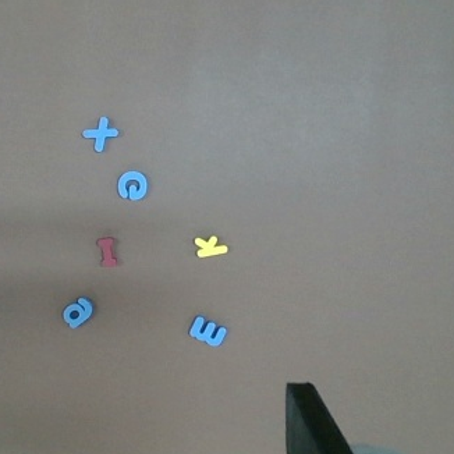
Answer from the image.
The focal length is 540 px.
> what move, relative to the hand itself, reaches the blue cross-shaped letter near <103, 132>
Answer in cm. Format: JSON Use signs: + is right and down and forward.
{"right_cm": -5.1, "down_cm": -8.0, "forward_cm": 43.3}
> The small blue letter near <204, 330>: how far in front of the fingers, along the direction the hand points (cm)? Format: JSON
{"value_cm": 41.7}
